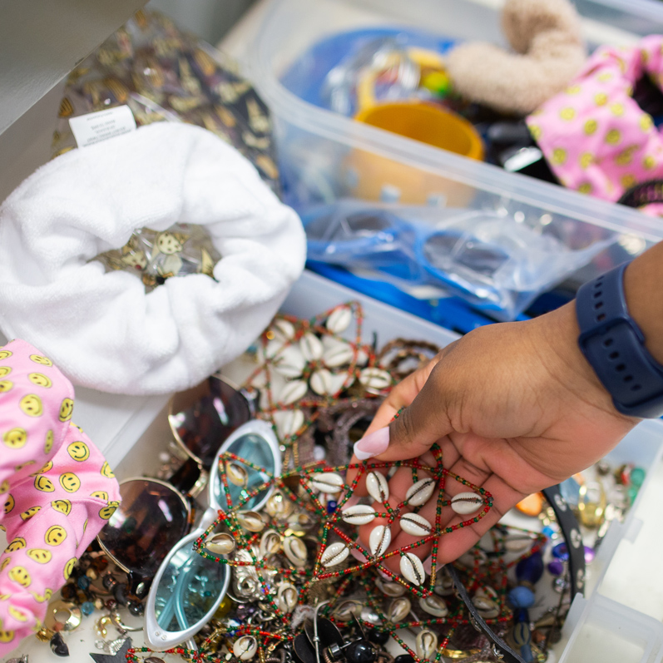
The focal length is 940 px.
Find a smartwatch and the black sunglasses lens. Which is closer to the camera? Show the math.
Smartwatch: pixel (625, 352), depth ≈ 40.0 cm
Black sunglasses lens: pixel (145, 525), depth ≈ 47.4 cm
Comparison: 40.0 < 47.4
Closer to the camera: smartwatch
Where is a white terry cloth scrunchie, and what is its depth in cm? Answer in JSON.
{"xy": [120, 302], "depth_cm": 47.2}
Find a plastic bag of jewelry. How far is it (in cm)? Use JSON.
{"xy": [170, 89], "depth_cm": 56.2}
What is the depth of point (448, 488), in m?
0.491
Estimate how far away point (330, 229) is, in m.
0.617
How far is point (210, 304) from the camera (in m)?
0.482
